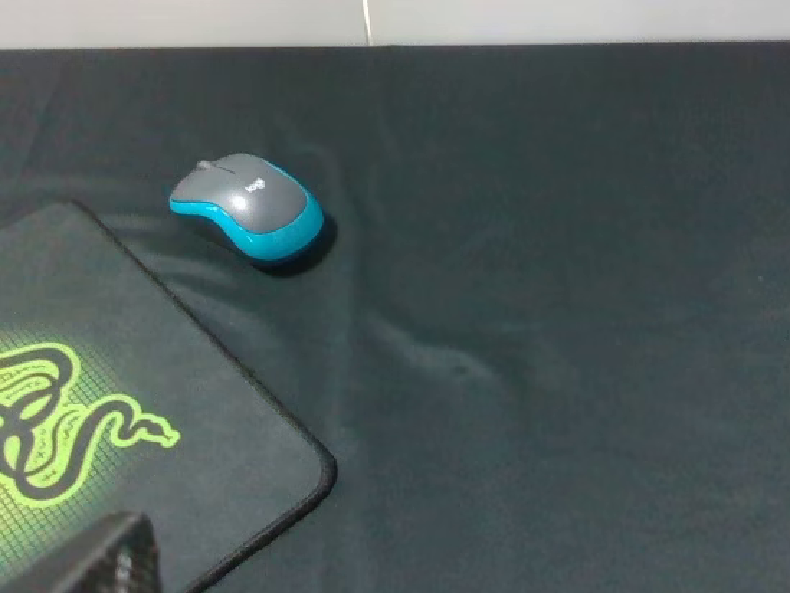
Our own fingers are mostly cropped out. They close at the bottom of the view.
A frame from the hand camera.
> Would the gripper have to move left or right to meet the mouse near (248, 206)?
left
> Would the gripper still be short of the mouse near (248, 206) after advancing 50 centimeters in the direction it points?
no
